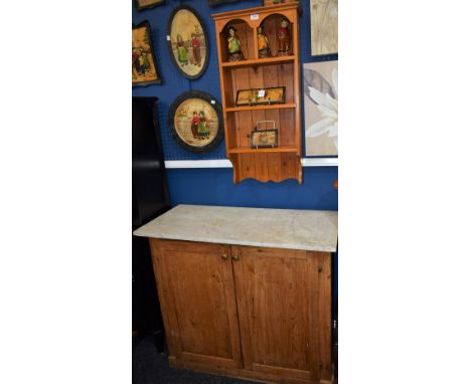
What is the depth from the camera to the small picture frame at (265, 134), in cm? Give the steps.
Opposite edges: (249, 135), (277, 135)
Real span across the view ≈ 18.6 cm
Span in pixels = 277 − 249 = 28 px
Focal length ≈ 300 px
Depth = focal length × real span / span in pixels = 300 × 18.6 / 28 = 199.3 cm
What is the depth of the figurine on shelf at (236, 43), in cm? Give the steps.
Opposite edges: (231, 26), (236, 60)
Real span across the view ≈ 21.5 cm
Span in pixels = √((236 − 231)² + (60 − 26)²) = 34 px
Depth = focal length × real span / span in pixels = 300 × 21.5 / 34 = 189.7 cm
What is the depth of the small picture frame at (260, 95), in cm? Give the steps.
Opposite edges: (235, 98), (285, 94)
Real span across the view ≈ 31.6 cm
Span in pixels = √((285 − 235)² + (98 − 94)²) = 50 px
Depth = focal length × real span / span in pixels = 300 × 31.6 / 50 = 189.6 cm
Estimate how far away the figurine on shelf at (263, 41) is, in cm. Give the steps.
Opposite edges: (261, 25), (264, 57)
Real span across the view ≈ 19.2 cm
Span in pixels = √((264 − 261)² + (57 − 25)²) = 32 px
Depth = focal length × real span / span in pixels = 300 × 19.2 / 32 = 180.0 cm
